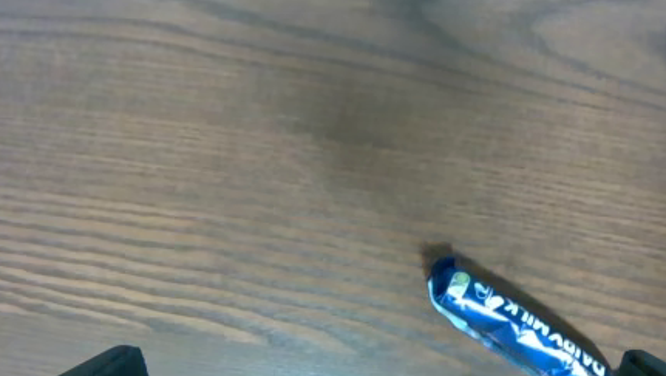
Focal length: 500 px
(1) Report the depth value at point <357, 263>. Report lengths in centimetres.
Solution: Approximately 33.8 centimetres
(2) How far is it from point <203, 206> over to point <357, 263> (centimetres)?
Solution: Approximately 11.3 centimetres
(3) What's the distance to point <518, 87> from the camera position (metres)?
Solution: Approximately 0.359 metres
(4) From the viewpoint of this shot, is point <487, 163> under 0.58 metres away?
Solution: Yes
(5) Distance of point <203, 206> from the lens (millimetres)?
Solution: Approximately 353 millimetres
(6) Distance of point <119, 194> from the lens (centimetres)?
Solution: Approximately 35.8 centimetres
